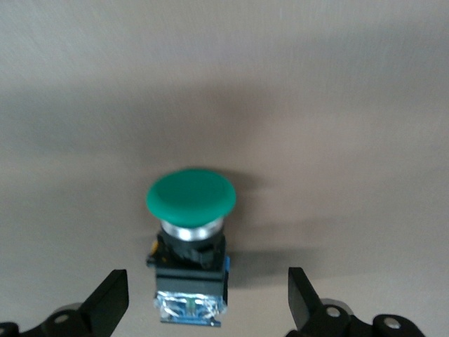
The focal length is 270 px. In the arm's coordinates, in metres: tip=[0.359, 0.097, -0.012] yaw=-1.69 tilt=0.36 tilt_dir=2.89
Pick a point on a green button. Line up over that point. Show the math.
Green button: at (187, 198)
Going straight down, the gripper lands at: (209, 274)
Error right in the picture ≈ -0.005 m
Error up in the picture ≈ 0.066 m
Picture right, in the arm's axes = (cos(yaw), sin(yaw)) = (cos(-1.69), sin(-1.69)) = (-0.119, -0.993)
Picture up, in the arm's axes = (-sin(yaw), cos(yaw)) = (0.993, -0.119)
Move = error right * picture right + error up * picture up = -0.005 * (-0.119, -0.993) + 0.066 * (0.993, -0.119) = (0.066, -0.003) m
Target = tip + move = (0.359, 0.097) + (0.066, -0.003) = (0.425, 0.094) m
Distance to move = sqrt(0.066^2 + (-0.003)^2) = 0.066 m
Already lined up (within 0.02 m)? 0.066 >= 0.02, so no
